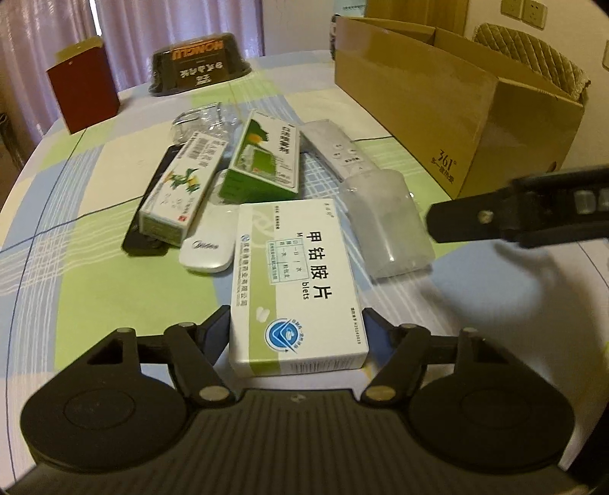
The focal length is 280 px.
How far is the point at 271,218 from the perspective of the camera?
0.182 m

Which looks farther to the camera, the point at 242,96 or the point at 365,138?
the point at 242,96

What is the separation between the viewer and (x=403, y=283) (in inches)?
7.39

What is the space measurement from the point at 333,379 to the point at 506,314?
0.139m

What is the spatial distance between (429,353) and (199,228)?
17.7cm

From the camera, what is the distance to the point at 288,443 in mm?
45

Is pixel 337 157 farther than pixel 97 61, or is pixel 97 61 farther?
pixel 97 61

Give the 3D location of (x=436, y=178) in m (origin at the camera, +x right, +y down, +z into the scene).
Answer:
(0.140, -0.067, 0.260)

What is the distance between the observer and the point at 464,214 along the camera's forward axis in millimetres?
108

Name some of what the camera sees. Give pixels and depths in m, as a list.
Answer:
- counter (114, 289): 0.185 m
- white medicine box (295, 282): 0.151 m

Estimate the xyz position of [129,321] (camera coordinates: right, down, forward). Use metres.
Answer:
(-0.118, 0.055, 0.168)

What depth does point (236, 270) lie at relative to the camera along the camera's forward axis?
156 mm

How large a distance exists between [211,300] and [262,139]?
14.1cm

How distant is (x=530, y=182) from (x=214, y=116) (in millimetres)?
324

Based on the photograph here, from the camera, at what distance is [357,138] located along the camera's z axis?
314 millimetres

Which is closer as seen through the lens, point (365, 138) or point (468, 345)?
point (468, 345)

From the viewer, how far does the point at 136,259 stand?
204 mm

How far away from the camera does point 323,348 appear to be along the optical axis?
0.128 meters
